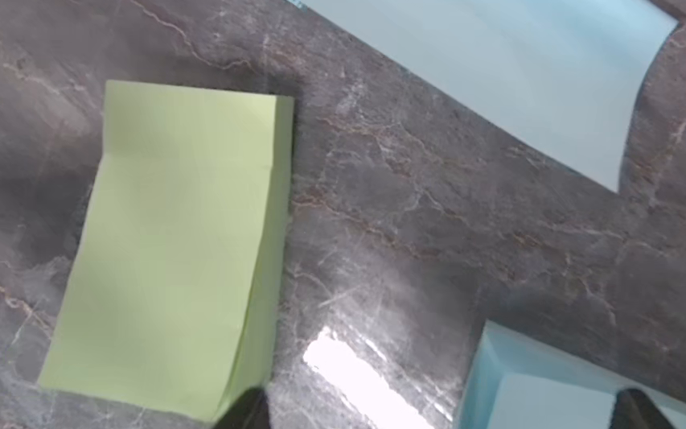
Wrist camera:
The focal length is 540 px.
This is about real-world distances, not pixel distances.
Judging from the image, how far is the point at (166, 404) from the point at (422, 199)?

Approx. 84 mm

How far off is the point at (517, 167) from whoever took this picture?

Approx. 146 mm

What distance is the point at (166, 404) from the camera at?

Approx. 164 mm

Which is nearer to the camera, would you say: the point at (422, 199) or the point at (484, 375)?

The point at (484, 375)

